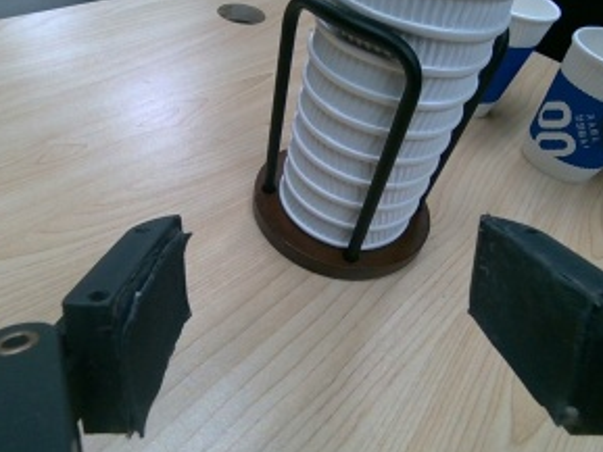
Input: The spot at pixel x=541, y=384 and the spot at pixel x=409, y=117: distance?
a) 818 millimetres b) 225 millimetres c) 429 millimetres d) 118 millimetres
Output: d
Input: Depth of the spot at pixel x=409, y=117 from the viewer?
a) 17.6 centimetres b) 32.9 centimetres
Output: a
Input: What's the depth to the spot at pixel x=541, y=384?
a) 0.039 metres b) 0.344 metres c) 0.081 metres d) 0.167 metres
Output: c
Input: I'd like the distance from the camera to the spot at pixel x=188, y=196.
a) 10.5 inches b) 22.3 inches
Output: a
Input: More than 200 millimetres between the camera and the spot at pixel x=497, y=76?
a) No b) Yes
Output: b
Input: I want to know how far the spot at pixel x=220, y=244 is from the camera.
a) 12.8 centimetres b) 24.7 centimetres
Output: b
